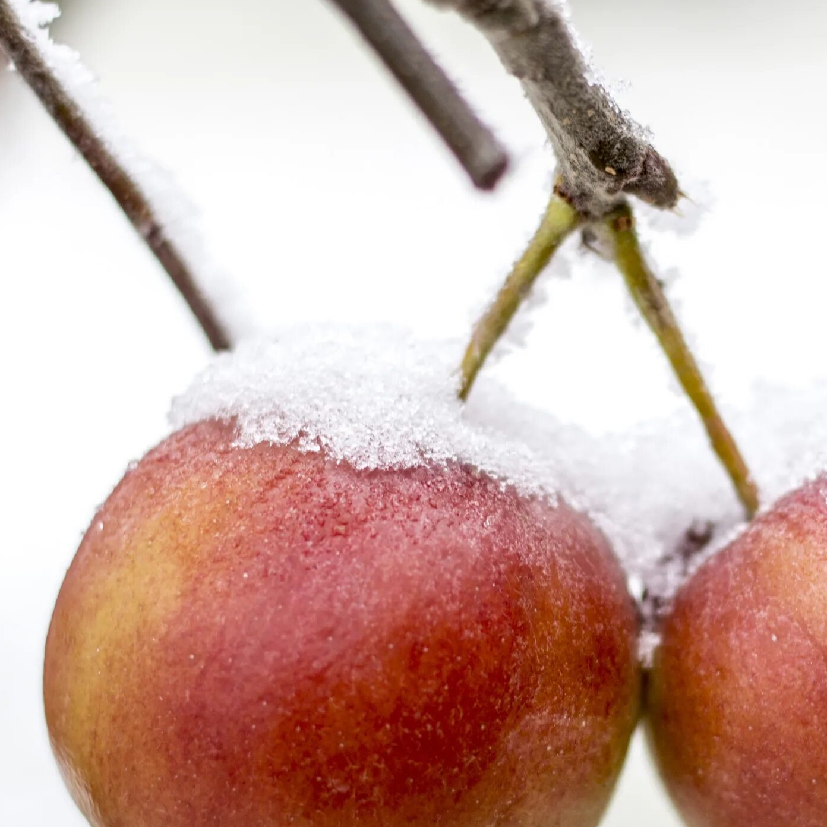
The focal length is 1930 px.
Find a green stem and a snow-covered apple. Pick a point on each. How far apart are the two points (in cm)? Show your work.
Green stem: pixel (676, 352), depth ≈ 15.2 cm
Snow-covered apple: pixel (344, 668), depth ≈ 13.6 cm
Difference in the image plane ≈ 3.4 cm
Depth difference = 15.2 - 13.6 = 1.6 cm
Straight-line distance = √(difference in the image plane² + depth difference²) = √(3.4² + 1.6²) = 3.8 cm
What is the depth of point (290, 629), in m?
0.137
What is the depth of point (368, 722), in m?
0.137
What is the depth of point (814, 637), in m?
0.147
